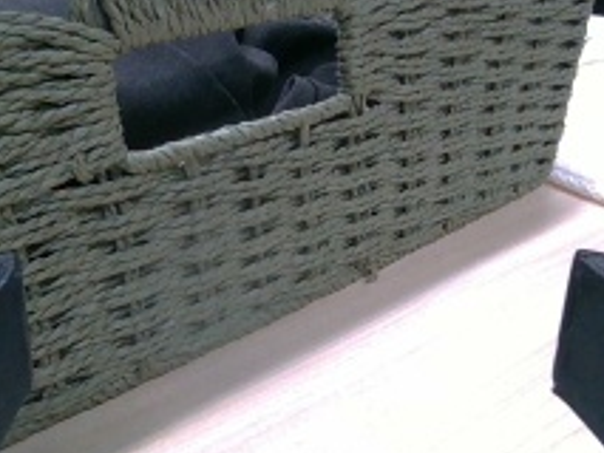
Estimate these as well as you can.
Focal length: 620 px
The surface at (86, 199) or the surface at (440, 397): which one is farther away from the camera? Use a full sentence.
When the surface at (86, 199) and the surface at (440, 397) are compared by camera distance, the farther is the surface at (440, 397).
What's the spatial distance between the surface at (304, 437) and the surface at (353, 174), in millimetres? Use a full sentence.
The 3D distance between the surface at (304, 437) and the surface at (353, 174) comes to 94 millimetres.
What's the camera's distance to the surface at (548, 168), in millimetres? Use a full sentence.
Along the camera's viewing axis, the surface at (548, 168) is 328 millimetres out.
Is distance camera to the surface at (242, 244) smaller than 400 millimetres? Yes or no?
yes
